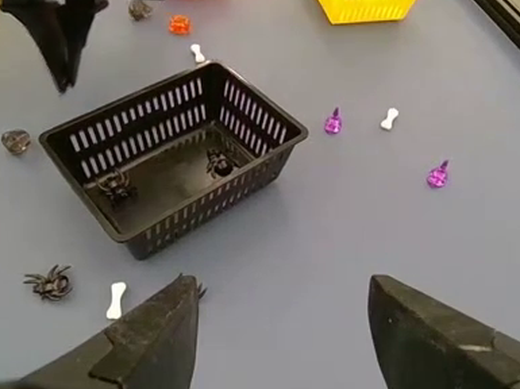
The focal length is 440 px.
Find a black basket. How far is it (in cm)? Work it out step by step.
Pixel: (146, 138)
Opposite edges: (144, 89), (219, 212)
Apparent span = sqrt((219 - 144)^2 + (212 - 89)^2) = 144 px
Real span ≈ 10.9 cm
Depth = focal length * real span / apparent span = 440 * 10.9 / 144 = 33.3 cm
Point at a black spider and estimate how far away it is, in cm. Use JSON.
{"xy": [116, 187], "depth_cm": 33.9}
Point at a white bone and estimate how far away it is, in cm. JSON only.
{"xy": [119, 287], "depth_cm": 29.0}
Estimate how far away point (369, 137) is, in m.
0.39
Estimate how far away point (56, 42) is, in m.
0.35
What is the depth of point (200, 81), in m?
0.35
